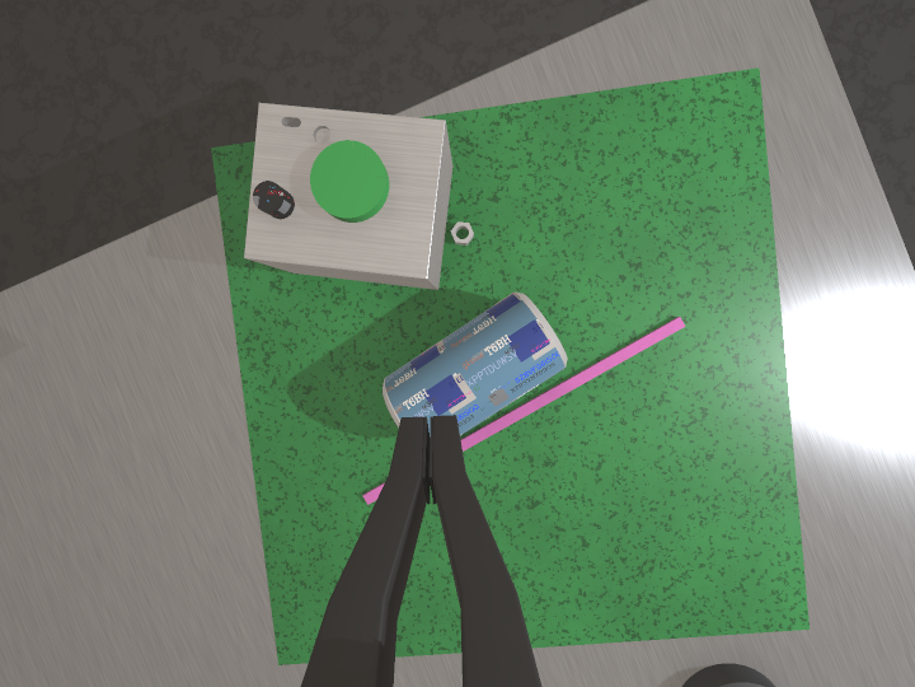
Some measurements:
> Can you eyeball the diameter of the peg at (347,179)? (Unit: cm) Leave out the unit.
4.7
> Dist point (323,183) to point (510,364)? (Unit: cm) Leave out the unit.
16.3
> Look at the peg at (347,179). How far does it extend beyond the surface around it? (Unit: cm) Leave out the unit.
1.0
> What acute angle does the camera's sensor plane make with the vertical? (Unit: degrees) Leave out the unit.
86
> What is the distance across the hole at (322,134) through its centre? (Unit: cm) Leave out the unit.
1.1
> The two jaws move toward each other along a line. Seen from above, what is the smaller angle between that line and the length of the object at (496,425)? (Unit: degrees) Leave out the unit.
28
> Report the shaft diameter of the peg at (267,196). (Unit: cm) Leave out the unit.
1.9
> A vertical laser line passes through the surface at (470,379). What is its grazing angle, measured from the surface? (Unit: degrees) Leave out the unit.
90
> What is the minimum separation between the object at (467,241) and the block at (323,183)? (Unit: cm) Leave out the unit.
0.5
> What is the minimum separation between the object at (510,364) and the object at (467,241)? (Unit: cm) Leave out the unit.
5.7
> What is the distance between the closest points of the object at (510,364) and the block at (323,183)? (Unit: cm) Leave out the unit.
3.7
